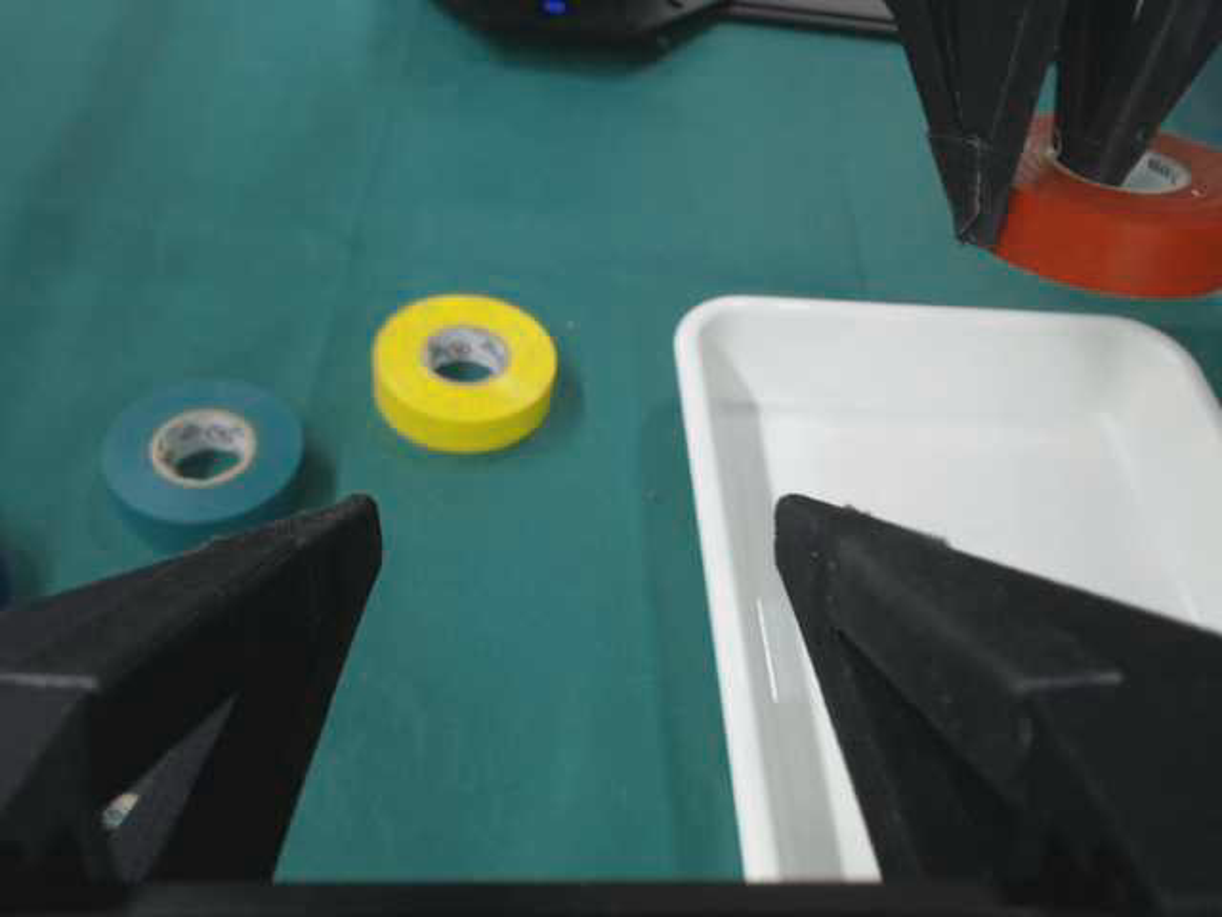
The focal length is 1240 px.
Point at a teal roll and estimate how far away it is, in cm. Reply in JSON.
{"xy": [201, 459], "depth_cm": 46.1}
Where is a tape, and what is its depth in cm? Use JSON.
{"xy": [464, 363], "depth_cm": 51.2}
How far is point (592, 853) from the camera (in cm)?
38.0
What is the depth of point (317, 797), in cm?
38.2
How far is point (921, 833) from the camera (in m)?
0.117
